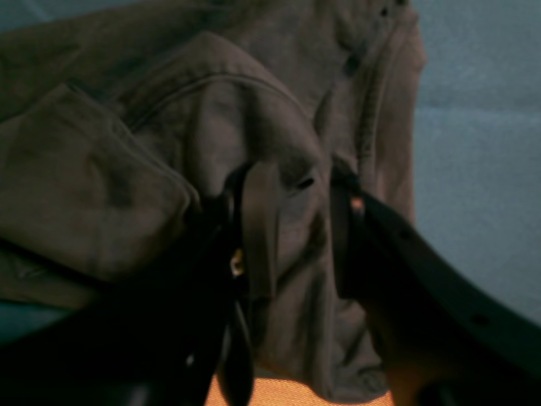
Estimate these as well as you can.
The distance from the camera to the T-shirt at [108, 170] comes out to 156 mm.
The distance from the T-shirt at [108, 170] to point [26, 193] is 45 mm.
Between point [165, 237] and point [139, 135], the distance is 51 mm.
Point [526, 94] is at a depth of 161 mm.
The direct distance between point [66, 165] and point [439, 200] works out to 196 mm.
The camera is separated from point [165, 237] by 148 mm.
Point [139, 135] lies at roughly 156 mm from the camera.
